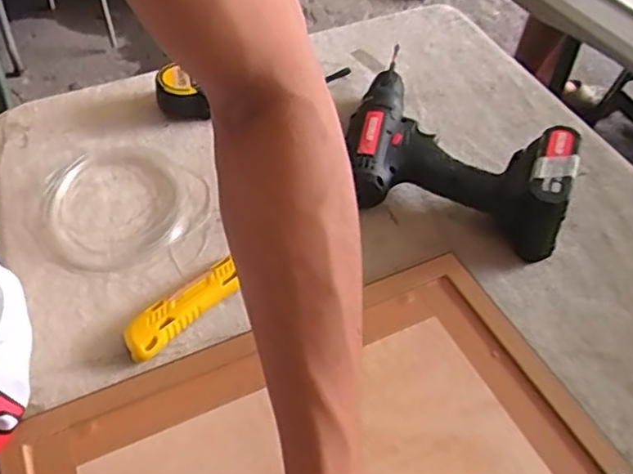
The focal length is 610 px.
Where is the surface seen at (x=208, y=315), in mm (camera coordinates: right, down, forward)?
(-92, 66, 519)

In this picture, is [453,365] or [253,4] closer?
[253,4]

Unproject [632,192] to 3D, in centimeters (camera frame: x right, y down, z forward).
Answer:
(29.9, -4.3, 60.7)

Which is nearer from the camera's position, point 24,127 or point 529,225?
point 529,225

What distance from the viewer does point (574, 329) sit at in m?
0.514

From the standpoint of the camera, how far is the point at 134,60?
2.117m

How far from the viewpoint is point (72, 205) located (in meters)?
0.594

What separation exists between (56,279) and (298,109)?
0.353m

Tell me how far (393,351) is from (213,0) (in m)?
0.320

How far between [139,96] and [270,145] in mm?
475

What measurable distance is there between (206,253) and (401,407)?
8.82 inches

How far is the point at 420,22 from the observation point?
2.721ft

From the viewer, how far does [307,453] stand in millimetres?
297

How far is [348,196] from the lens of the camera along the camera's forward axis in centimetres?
31.1

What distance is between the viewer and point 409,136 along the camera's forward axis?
0.622 metres

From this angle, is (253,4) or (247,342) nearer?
(253,4)

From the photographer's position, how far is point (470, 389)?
46.6 cm

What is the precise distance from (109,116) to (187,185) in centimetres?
15.6

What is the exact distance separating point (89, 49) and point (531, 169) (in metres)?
1.999

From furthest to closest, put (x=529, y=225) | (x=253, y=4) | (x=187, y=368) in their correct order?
(x=529, y=225)
(x=187, y=368)
(x=253, y=4)

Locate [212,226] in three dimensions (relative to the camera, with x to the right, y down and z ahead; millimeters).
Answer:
(-100, -10, 584)

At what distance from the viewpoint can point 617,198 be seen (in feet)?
1.986

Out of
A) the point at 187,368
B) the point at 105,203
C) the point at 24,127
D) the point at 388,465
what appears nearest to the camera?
the point at 388,465
